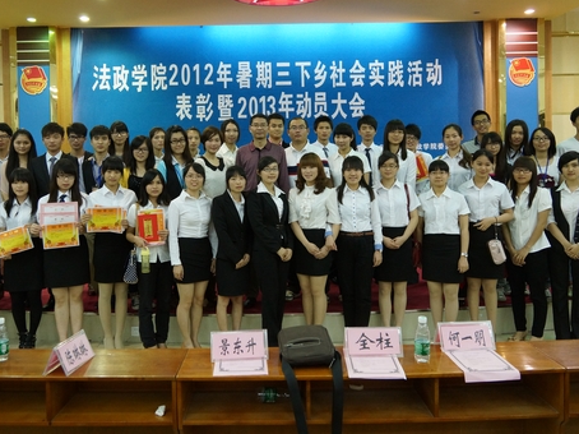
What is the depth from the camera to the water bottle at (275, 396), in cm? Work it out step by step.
Opposite edges: (256, 394), (289, 395)
Real size parallel to the image plane: about 13.1 cm
Apparent size = sqrt((289 - 256)^2 + (395 - 394)^2) = 33 px
Focal length: about 530 px
Depth = focal length * real size / apparent size = 530 * 13.1 / 33 = 210.4 cm
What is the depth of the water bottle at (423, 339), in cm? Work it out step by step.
Opposite edges: (422, 315), (422, 362)
Real size parallel to the image plane: about 22.2 cm
Apparent size = 362 - 315 = 47 px
Depth = focal length * real size / apparent size = 530 * 22.2 / 47 = 250.3 cm
